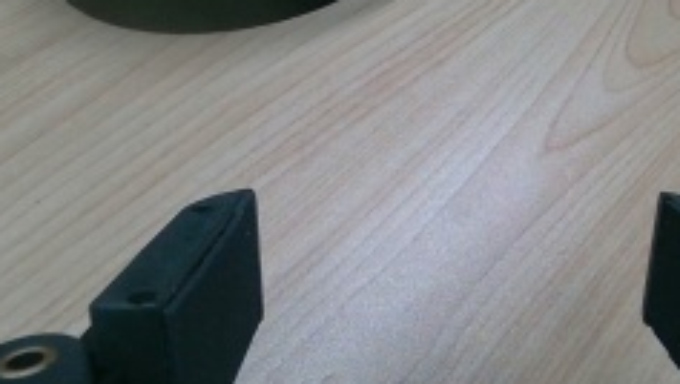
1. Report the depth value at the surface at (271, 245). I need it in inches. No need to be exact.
6
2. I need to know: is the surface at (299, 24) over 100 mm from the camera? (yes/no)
yes
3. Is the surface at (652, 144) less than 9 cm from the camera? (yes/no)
no
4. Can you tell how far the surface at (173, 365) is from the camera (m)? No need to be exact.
0.07
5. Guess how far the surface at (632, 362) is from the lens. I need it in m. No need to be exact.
0.12
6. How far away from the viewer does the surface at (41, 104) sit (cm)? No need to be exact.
20
